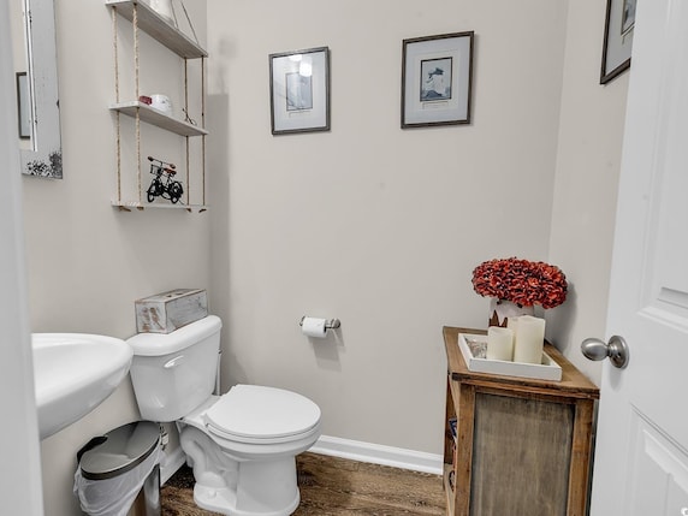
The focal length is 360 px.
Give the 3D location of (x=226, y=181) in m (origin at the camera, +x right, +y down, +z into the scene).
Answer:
(-0.60, -0.40, 1.85)

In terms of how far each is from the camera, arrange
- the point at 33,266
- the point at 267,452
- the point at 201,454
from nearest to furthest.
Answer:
1. the point at 33,266
2. the point at 267,452
3. the point at 201,454

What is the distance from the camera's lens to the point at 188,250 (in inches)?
68.1

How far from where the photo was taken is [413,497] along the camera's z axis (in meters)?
1.57

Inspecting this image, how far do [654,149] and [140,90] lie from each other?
1604mm

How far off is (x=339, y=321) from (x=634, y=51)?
1.39 meters

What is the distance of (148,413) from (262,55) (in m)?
1.66

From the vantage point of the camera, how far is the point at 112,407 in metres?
1.31

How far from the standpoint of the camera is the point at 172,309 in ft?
4.72

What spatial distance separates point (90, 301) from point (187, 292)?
1.27 feet

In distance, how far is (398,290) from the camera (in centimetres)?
169

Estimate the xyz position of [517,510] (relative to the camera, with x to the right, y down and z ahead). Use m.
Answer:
(0.49, 0.72, 1.05)

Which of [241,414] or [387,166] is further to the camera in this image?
[387,166]

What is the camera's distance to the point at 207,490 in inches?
59.7

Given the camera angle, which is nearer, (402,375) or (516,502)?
(516,502)

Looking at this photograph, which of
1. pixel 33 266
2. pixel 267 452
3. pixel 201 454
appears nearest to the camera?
pixel 33 266

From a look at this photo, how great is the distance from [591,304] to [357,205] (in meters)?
0.97

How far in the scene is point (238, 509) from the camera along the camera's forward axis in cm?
142

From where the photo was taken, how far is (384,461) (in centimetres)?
177

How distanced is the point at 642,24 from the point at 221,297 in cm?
184

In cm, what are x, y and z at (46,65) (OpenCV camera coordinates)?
(-87, -56, 103)

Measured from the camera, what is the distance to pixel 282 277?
1828mm
